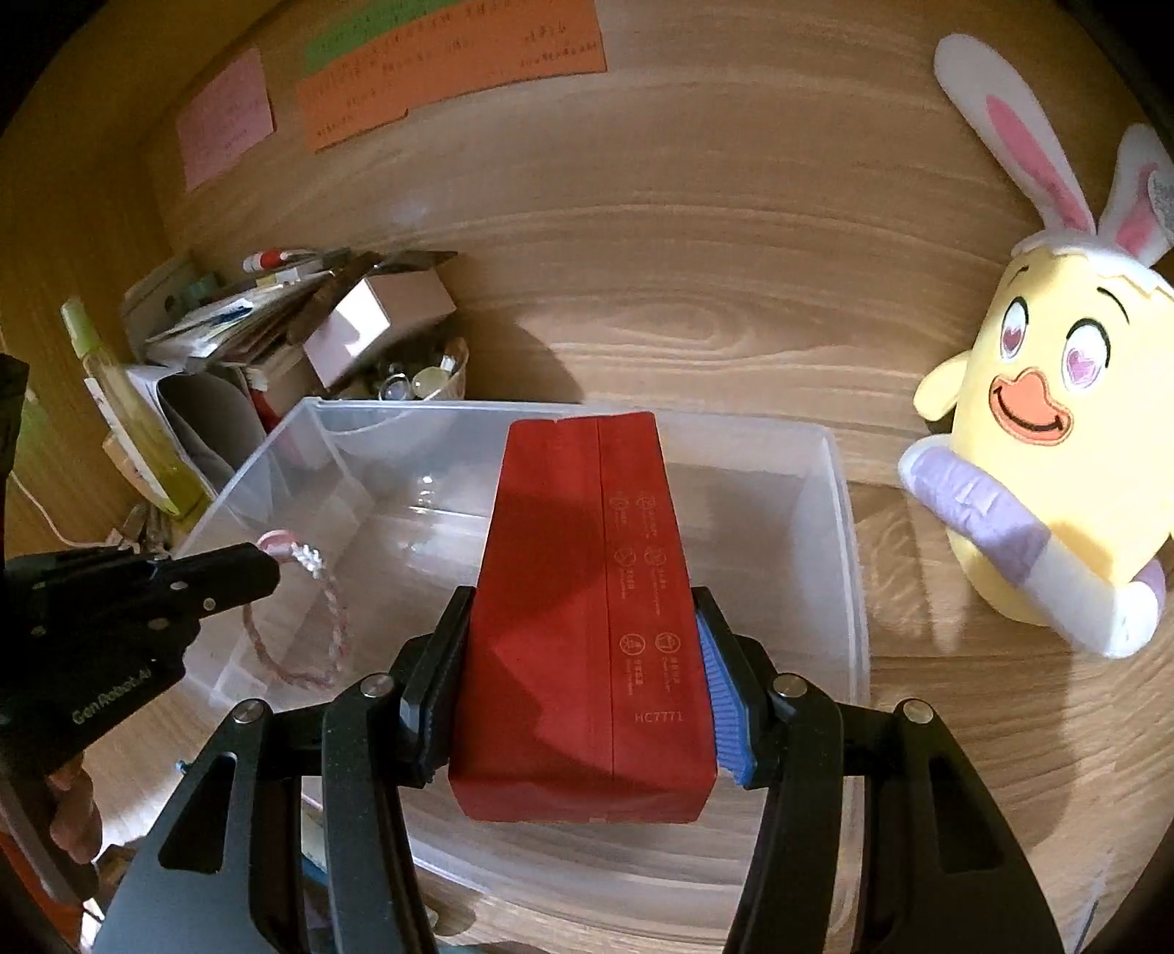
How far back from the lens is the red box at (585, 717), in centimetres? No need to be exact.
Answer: 8 centimetres
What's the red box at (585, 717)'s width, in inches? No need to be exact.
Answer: 2 inches
